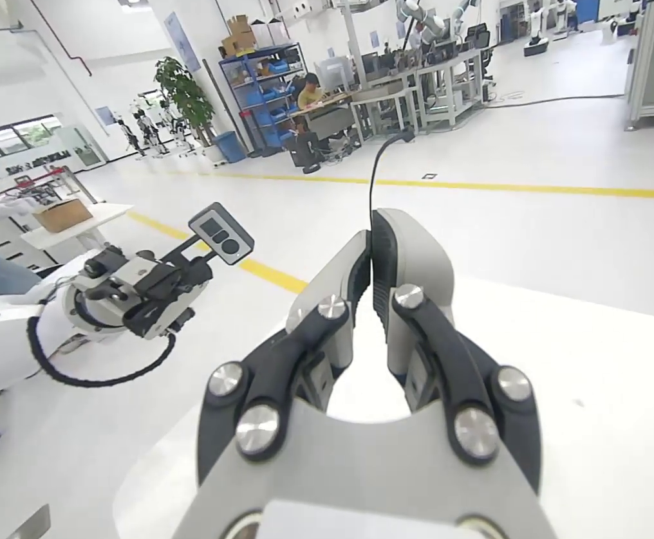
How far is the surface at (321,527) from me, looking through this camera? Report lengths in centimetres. 5.5 centimetres
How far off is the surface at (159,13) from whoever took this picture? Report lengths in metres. 4.504 metres
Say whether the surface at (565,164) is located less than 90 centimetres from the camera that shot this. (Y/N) N
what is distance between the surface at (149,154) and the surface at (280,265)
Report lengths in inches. 256.5 inches
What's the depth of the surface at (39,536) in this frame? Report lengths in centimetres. 130.5 centimetres
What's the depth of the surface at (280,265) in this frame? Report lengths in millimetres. 2181 millimetres
